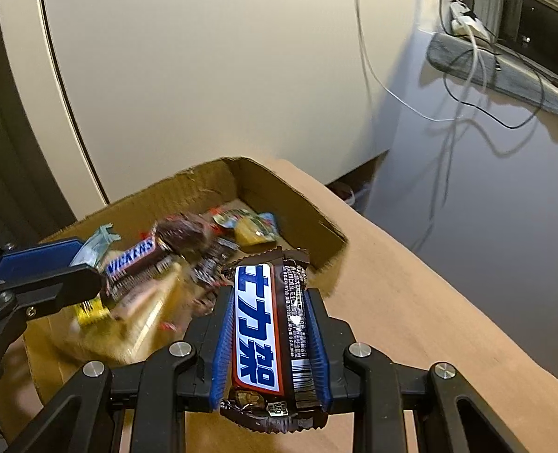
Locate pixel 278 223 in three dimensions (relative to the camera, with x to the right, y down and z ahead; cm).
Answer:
(0.0, -0.3, 29.2)

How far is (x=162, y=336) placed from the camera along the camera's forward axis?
18.8 centimetres

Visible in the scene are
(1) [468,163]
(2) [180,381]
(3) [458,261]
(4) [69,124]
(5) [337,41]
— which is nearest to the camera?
(2) [180,381]

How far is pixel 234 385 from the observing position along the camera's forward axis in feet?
0.288

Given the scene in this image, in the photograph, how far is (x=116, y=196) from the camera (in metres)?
0.284

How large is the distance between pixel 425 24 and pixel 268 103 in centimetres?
45.2

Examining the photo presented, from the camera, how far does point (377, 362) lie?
0.072m

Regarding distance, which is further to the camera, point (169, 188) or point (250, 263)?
point (169, 188)

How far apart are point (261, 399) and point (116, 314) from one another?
0.147 metres

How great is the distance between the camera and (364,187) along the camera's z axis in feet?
2.519

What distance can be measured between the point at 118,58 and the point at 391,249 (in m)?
0.331

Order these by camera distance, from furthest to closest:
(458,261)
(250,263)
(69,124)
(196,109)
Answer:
(458,261)
(196,109)
(69,124)
(250,263)

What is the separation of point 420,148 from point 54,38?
69.9 centimetres

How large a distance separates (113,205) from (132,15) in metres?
0.184

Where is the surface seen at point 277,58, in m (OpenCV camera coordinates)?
(0.001, -0.213, 0.318)

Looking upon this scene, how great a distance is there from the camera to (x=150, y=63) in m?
0.224

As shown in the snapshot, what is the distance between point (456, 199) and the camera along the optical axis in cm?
58.2

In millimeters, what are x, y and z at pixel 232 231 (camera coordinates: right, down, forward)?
(-44, 5, 273)

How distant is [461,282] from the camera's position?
0.651 m

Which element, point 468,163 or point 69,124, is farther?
point 468,163

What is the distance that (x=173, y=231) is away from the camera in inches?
9.60

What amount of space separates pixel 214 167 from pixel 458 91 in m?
0.516
